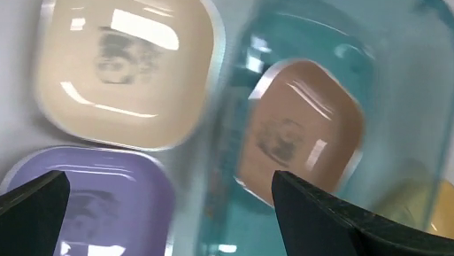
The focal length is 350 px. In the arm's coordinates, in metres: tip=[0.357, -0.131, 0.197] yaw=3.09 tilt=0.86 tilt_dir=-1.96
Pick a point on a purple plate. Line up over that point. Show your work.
Purple plate: pixel (104, 233)
Spot straight below the gripper: (110, 143)
Offset right in the image ~ -0.004 m
Offset up in the image ~ -0.088 m
Image right, in the arm's axes = (cos(yaw), sin(yaw)) = (cos(3.09), sin(3.09)) = (-0.999, 0.052)
Image up, in the arm's axes = (-sin(yaw), cos(yaw)) = (-0.052, -0.999)
Move = offset right * image right + offset up * image up = -0.004 * (-0.999, 0.052) + (-0.088) * (-0.052, -0.999) = (0.009, 0.088) m
Target = tip + move = (0.357, -0.131) + (0.009, 0.088) = (0.366, -0.043) m
Length of the move = sqrt(0.009**2 + 0.088**2) = 0.088 m
Already lined up (within 0.02 m)? 0.088 >= 0.02, so no
